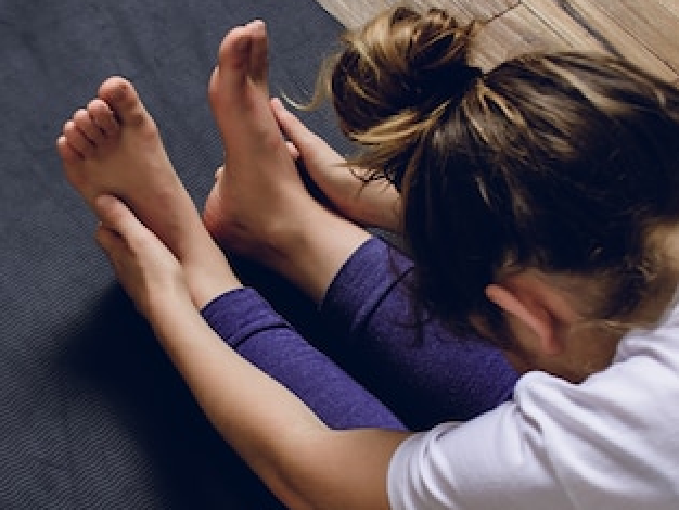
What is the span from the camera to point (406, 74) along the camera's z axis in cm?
84

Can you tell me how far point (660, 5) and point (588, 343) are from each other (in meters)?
0.97

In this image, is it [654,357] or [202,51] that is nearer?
[654,357]

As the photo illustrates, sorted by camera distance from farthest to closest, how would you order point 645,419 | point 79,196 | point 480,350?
point 79,196
point 480,350
point 645,419

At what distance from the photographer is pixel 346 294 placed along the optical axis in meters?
1.13

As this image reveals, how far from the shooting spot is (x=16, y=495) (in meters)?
1.09

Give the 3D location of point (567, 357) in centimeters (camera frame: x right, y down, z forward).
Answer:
(17, 7, 83)

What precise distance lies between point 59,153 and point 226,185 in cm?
19

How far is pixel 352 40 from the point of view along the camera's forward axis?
877 mm

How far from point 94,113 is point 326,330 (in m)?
0.33

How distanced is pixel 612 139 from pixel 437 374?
1.29 ft

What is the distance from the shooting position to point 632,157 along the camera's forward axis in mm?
735

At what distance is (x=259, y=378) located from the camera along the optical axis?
103 centimetres

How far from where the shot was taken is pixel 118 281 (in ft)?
4.07

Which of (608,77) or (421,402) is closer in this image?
(608,77)

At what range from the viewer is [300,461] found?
95cm

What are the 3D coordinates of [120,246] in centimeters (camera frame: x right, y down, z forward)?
(-23, -1, 117)

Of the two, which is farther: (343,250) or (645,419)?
(343,250)

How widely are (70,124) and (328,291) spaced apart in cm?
32

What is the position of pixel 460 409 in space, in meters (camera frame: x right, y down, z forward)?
(0.11, 0.15, 1.07)

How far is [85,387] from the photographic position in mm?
1159

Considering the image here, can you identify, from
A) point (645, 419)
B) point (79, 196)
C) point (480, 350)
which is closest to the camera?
point (645, 419)

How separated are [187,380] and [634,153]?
0.50m
